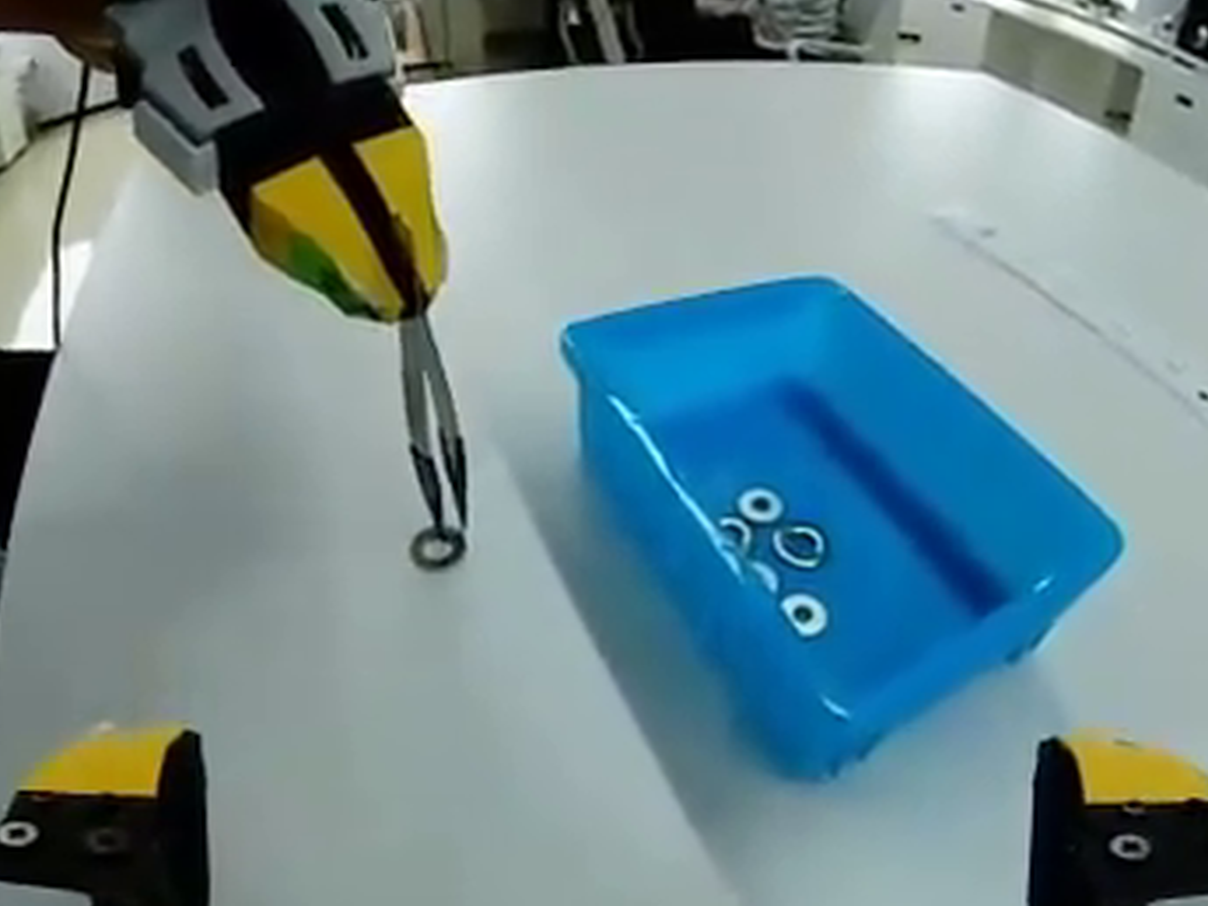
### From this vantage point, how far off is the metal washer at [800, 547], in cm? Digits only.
25.0

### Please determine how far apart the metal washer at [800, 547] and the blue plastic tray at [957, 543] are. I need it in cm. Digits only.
6.0

